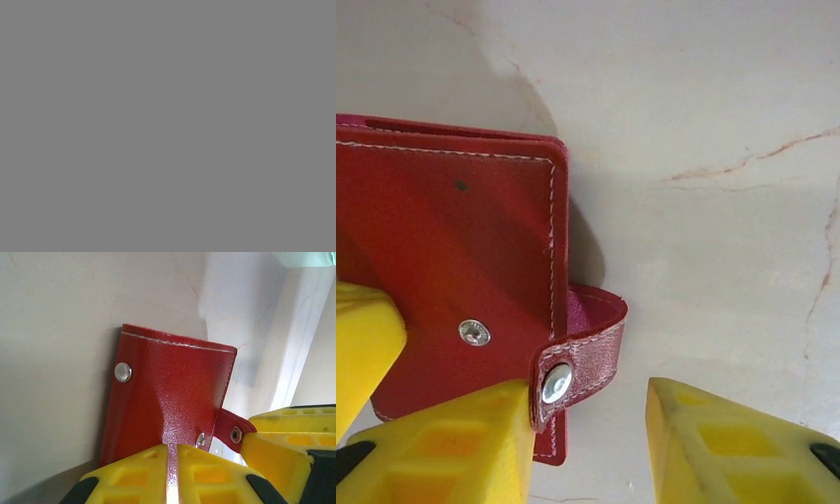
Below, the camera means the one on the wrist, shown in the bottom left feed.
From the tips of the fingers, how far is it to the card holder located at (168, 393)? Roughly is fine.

3 centimetres

